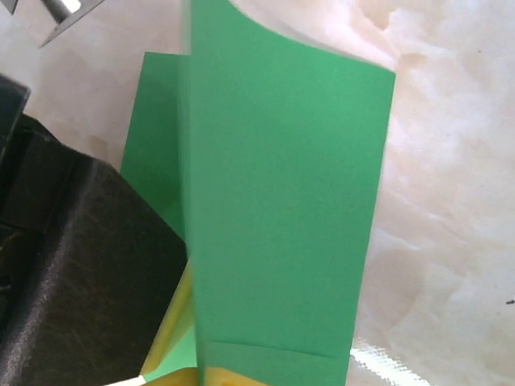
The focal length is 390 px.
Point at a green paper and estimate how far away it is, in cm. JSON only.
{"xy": [284, 117], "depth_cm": 14.0}
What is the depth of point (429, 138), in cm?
13.2
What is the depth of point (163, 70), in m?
0.152
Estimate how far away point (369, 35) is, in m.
0.138
